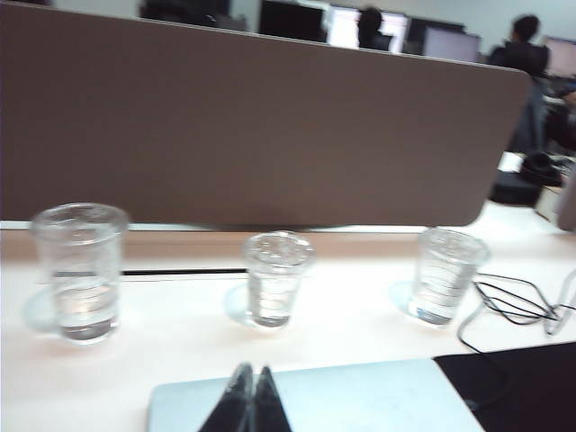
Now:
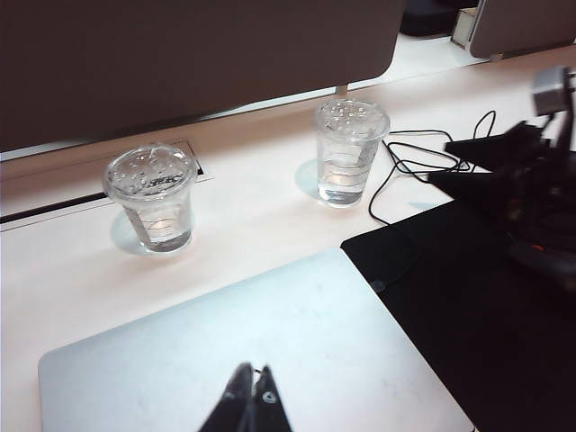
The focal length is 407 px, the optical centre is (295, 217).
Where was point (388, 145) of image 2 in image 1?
[476, 283]
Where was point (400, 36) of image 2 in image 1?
[487, 199]
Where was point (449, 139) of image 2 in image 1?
[536, 291]
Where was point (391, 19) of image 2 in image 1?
[484, 179]
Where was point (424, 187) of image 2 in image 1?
[513, 327]
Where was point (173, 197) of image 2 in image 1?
[293, 275]
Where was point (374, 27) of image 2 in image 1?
[469, 183]
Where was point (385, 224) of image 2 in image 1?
[476, 351]
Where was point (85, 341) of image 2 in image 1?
[194, 382]
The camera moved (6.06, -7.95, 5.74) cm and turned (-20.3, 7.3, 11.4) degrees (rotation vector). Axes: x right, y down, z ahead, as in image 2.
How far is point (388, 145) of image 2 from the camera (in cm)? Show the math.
Same point in image 1: (476, 283)
Lens distortion: small
Corrected for the turn = (476, 283) rotated by (20.3, -7.3, -11.4) degrees = (415, 107)
Disparity in y = 107 - 145 = -38 px
Pixels from centre = 107 - 217 = -110 px
Depth = (focal length * move down - pixels from centre * move ahead) / disparity = (407 * (-7.95) - (-110) * 5.74) / (-38) = (-3235.65 - (-631.4)) / (-38) = -2604.25 / (-38) = 68.5 cm
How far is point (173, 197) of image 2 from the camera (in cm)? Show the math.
Same point in image 1: (293, 275)
Lens distortion: small
Corrected for the turn = (293, 275) rotated by (20.3, -7.3, -11.4) degrees = (237, 134)
Disparity in x = 237 - 173 = 64 px
Pixels from centre = 237 - 295 = -58 px
Depth = (focal length * move right - pixels from centre * move ahead) / disparity = (407 * 6.06 - (-58) * 5.74) / 64 = (2466.42 - (-332.92)) / 64 = 2799.34 / 64 = 43.7 cm
